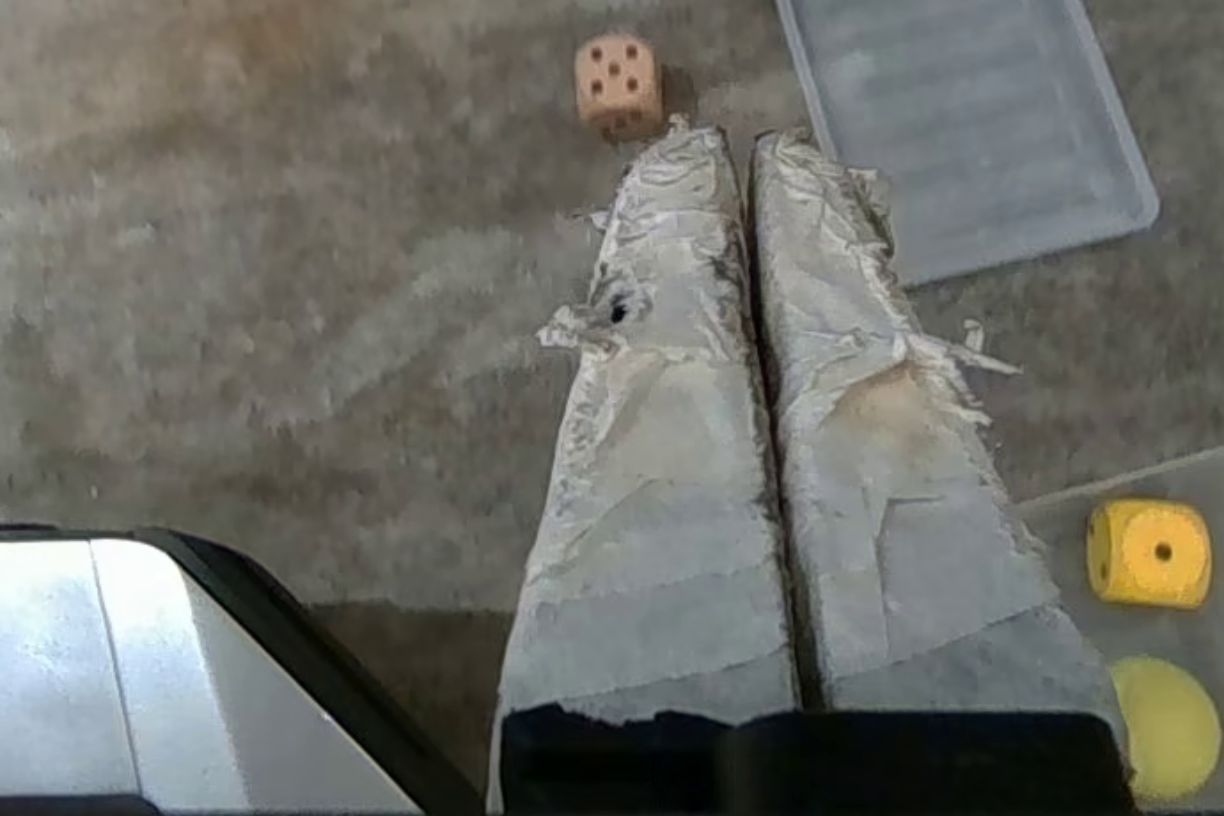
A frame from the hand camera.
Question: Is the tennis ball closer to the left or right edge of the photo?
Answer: Right

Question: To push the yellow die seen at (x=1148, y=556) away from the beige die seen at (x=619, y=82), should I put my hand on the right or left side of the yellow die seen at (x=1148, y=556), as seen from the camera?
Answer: Left

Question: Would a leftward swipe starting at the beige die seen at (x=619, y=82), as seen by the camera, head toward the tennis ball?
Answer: No

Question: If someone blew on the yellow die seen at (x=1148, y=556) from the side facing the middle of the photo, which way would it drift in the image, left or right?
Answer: Right

